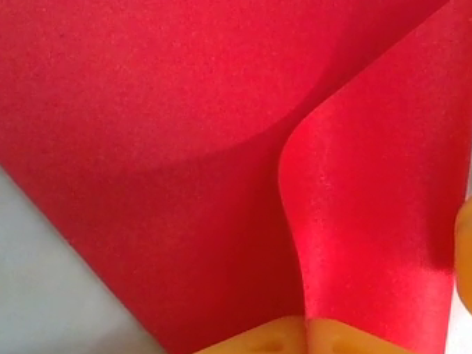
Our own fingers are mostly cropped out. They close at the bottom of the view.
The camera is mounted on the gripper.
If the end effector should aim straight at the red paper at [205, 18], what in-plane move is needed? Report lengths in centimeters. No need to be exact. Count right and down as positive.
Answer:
[-2, -5]
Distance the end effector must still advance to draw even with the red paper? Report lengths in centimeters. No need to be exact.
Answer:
2
